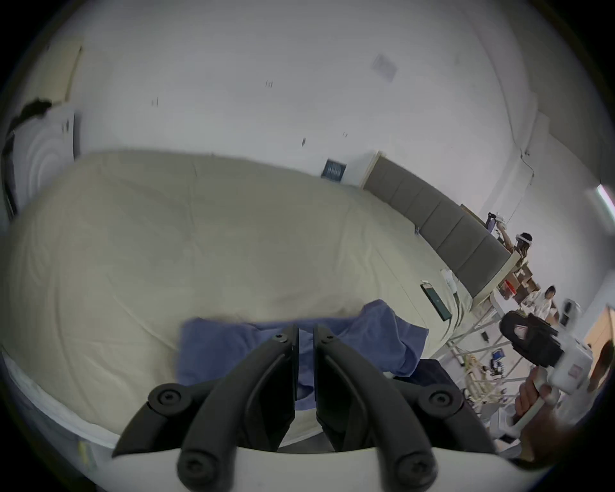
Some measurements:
Query: Camera-to-point (238, 308) range? (Unit: millimetres)
Result: 309 mm
Query: Which one is farther, camera-wise: point (414, 107) or point (185, 267)?
Result: point (414, 107)
Query: point (399, 225) further from lens than point (336, 259)
(Y/N)
Result: Y
Query: For this image, determine the depth of point (238, 147). (Unit: millimetres)
Result: 960 mm
